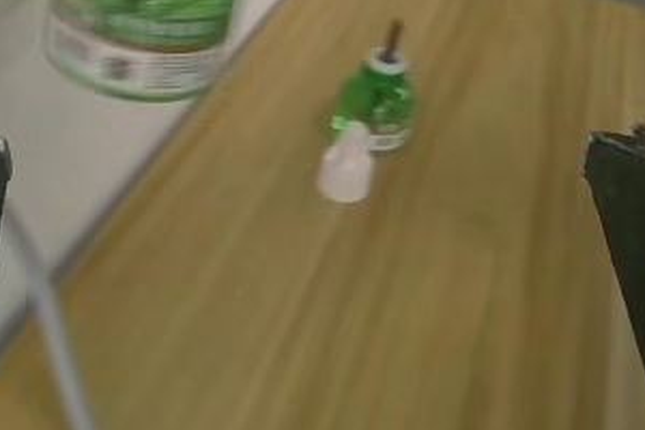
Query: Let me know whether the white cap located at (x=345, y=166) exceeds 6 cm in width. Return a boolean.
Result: False
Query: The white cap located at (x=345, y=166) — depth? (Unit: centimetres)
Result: 42.7 cm
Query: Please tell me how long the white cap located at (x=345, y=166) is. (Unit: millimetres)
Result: 43 mm
